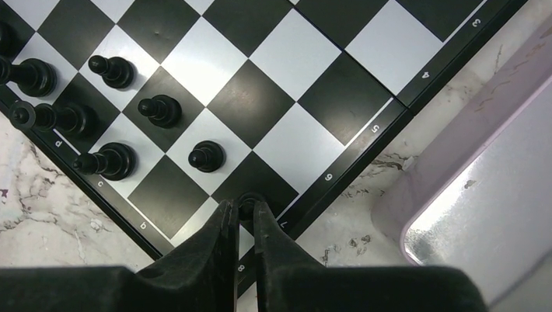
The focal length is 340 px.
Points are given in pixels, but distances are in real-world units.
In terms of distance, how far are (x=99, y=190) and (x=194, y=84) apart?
0.075 metres

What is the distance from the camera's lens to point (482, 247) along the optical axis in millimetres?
175

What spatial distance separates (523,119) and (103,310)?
20.0 cm

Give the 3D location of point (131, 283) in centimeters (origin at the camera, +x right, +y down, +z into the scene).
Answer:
(-1.6, 1.5, 3.7)

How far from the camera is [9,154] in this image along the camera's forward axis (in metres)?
0.191

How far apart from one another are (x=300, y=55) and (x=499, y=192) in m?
0.121

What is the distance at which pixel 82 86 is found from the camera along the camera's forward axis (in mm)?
170

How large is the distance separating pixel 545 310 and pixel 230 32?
0.210 meters

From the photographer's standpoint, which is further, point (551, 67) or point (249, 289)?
point (249, 289)

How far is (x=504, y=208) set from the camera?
0.174m

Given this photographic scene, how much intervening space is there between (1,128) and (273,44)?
0.169 m

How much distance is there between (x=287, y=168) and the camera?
16.5 centimetres

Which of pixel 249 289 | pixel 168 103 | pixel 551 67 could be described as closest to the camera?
pixel 551 67

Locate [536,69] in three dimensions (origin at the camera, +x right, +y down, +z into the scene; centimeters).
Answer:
(10.3, -3.4, 14.0)

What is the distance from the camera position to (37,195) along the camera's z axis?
19.1cm

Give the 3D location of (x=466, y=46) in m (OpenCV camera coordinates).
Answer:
(0.087, -0.050, 0.159)

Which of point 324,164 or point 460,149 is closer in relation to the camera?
point 460,149

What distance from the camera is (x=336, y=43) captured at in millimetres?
162

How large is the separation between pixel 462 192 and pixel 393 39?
0.084 m

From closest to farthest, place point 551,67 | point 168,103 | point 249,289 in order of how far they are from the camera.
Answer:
point 551,67, point 168,103, point 249,289

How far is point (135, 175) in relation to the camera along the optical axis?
170 millimetres

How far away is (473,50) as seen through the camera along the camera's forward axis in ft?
0.525

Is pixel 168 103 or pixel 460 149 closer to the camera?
pixel 460 149
